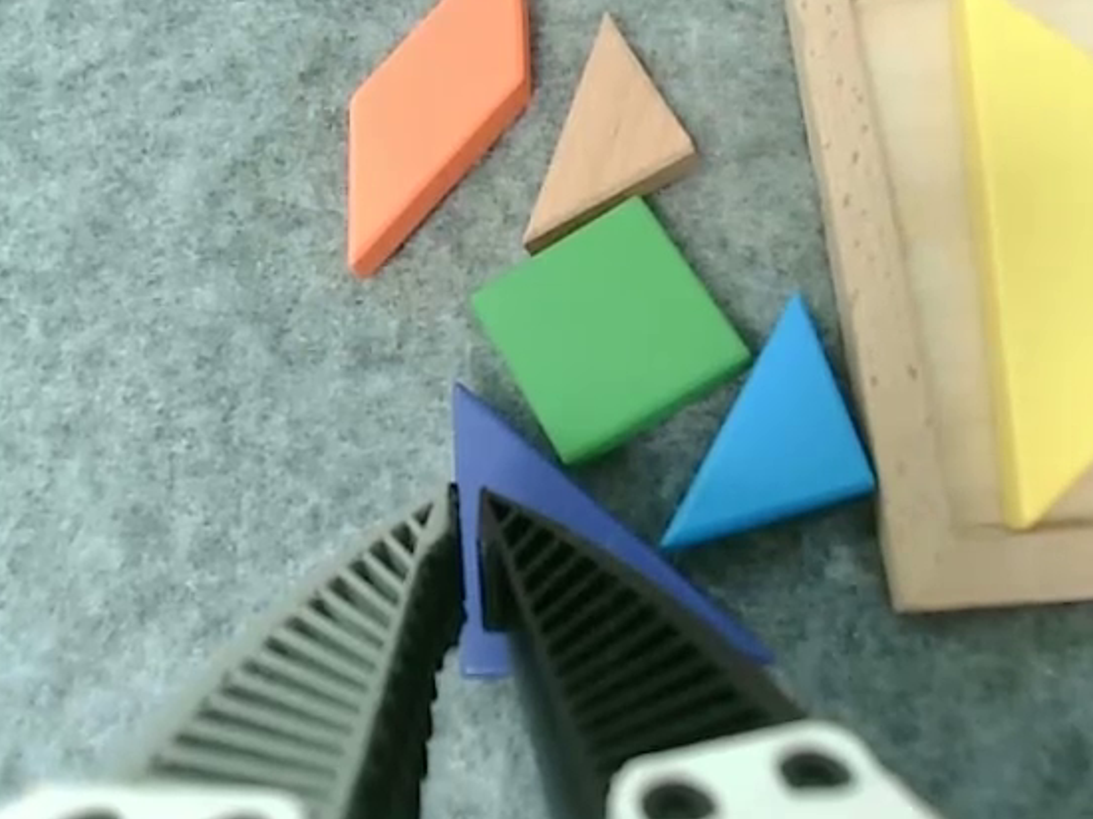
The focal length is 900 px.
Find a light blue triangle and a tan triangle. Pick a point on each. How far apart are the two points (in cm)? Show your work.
Light blue triangle: at (780, 440), depth ≈ 13.7 cm
Tan triangle: at (607, 142), depth ≈ 16.2 cm
Difference across the image ≈ 5.7 cm
Depth difference = 16.2 − 13.7 = 2.5 cm
Total distance = √(difference across the image² + depth difference²) = √(5.7² + 2.5²) = 6.2 cm
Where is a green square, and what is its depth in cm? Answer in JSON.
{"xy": [607, 328], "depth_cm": 14.9}
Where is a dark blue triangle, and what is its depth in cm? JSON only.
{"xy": [499, 456], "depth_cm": 14.3}
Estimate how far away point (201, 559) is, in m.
0.159
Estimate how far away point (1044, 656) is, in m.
0.138
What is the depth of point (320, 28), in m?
0.185
